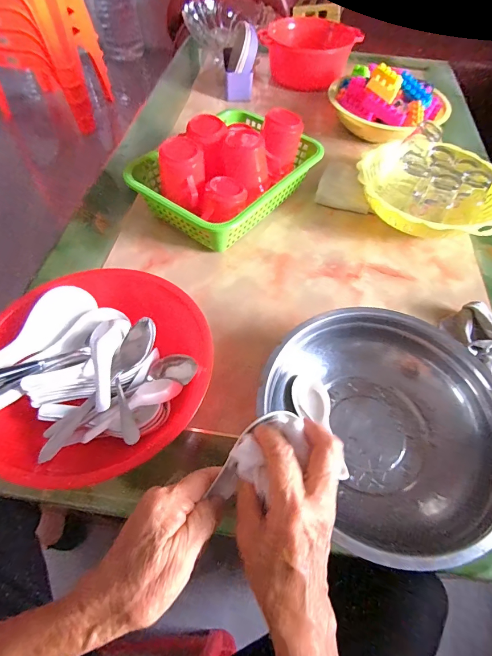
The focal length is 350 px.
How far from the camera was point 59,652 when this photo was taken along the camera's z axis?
210 millimetres

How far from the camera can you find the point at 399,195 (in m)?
0.632

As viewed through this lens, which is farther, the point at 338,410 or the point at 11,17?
the point at 11,17

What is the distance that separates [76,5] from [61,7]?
209mm

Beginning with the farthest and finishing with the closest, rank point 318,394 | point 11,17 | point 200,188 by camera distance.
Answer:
1. point 11,17
2. point 200,188
3. point 318,394

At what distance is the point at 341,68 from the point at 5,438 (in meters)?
1.055

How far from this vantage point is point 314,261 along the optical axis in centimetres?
56.3

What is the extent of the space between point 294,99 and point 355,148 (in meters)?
0.294

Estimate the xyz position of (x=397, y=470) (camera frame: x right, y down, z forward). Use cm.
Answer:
(16.8, 15.8, 39.2)

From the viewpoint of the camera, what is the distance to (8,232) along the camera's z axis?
166.2 centimetres

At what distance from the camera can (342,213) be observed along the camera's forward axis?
0.639 m

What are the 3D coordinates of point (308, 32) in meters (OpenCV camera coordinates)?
(0.159, -0.746, 0.893)

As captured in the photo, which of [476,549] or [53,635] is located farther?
[476,549]

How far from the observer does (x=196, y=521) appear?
24.1 cm

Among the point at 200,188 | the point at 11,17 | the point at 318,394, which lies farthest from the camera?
the point at 11,17

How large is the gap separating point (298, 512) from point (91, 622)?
0.141m

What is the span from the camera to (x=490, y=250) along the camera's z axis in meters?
0.583

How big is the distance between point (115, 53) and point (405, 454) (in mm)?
2637

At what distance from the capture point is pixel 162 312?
1.422 feet

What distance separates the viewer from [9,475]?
32.6 cm

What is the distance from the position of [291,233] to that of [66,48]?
144.8cm

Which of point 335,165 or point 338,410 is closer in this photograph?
point 338,410

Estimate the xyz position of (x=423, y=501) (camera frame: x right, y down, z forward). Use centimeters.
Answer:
(18.0, 17.6, 35.8)
